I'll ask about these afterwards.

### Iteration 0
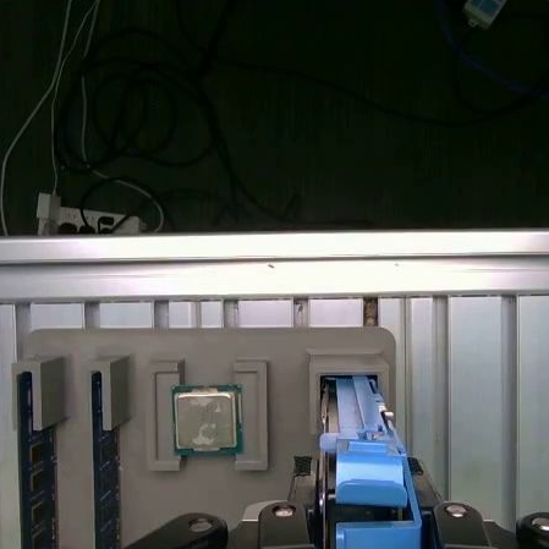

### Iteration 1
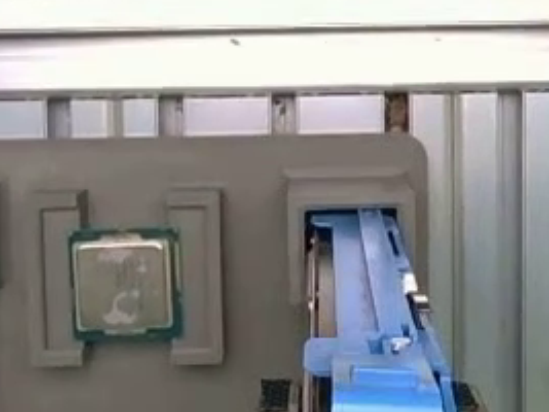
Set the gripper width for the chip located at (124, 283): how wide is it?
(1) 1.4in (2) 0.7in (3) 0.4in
1

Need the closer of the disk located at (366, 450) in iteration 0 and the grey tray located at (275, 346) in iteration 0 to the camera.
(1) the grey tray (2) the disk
2

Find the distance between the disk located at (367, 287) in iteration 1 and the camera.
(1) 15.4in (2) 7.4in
2

